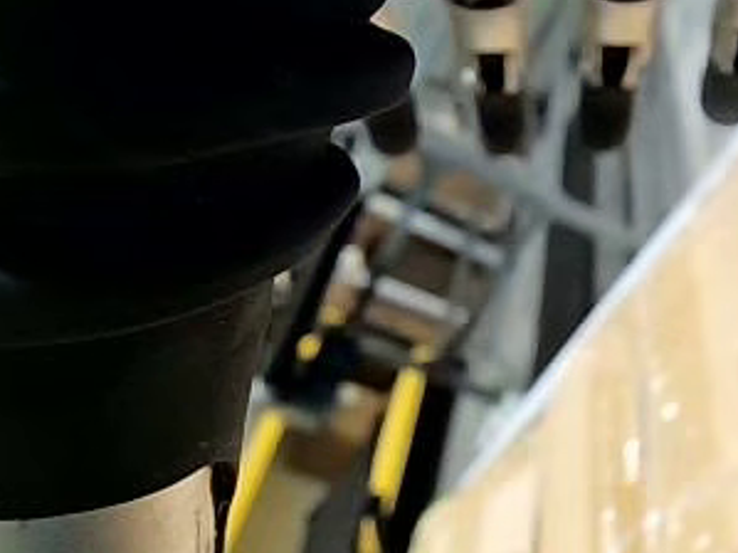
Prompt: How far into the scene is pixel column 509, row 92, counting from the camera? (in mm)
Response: The camera is 152 mm from pixel column 509, row 92.

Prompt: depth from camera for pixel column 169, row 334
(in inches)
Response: Around 2.8 in.

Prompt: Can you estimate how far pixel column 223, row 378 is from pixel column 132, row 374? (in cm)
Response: About 0.9 cm.

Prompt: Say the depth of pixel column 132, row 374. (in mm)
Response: 72 mm from the camera.

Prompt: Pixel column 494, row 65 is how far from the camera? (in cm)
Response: Roughly 14.6 cm.

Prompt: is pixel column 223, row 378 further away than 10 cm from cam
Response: nope

